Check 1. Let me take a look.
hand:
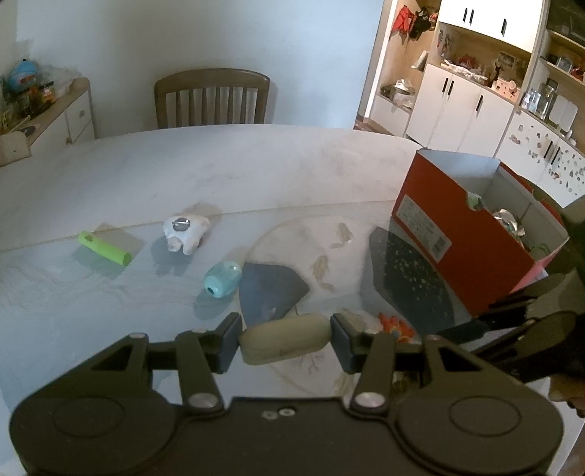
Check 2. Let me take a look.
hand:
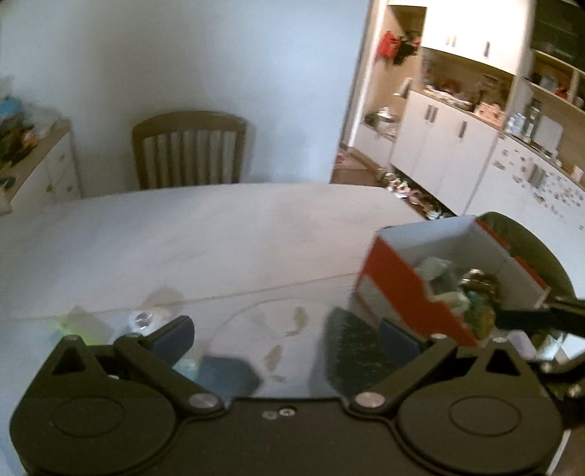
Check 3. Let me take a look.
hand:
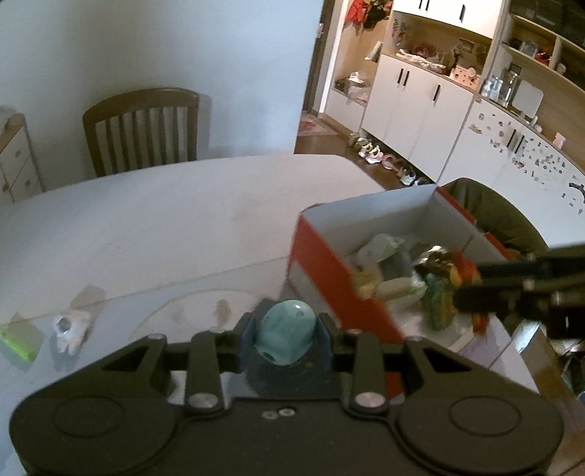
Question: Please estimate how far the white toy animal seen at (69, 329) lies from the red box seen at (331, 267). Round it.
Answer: 30 cm

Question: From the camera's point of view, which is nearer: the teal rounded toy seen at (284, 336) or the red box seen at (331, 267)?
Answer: The teal rounded toy

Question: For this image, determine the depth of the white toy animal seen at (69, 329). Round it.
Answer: 23 cm

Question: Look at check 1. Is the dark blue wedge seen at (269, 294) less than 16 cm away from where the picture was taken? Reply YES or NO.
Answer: NO

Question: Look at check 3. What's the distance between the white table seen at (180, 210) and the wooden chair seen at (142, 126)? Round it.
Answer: 75 cm

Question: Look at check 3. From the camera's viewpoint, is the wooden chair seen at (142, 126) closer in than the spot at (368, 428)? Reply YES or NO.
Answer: NO

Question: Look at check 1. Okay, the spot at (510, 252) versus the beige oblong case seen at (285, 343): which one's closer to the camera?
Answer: The beige oblong case seen at (285, 343)

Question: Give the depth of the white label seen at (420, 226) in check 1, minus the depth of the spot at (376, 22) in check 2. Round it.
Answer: -193 cm

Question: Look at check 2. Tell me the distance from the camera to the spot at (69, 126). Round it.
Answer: 81 cm

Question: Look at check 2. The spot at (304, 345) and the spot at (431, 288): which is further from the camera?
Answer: The spot at (431, 288)

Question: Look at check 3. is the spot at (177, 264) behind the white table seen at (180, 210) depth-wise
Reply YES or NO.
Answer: NO

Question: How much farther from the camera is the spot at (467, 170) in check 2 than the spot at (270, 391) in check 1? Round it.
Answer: 166 cm

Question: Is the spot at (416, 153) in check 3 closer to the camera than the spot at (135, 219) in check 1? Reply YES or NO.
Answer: NO

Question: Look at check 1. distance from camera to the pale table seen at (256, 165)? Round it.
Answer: 45 cm

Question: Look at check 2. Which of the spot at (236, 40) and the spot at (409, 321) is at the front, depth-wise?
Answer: The spot at (409, 321)

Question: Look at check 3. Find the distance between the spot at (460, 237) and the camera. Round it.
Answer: 41 cm

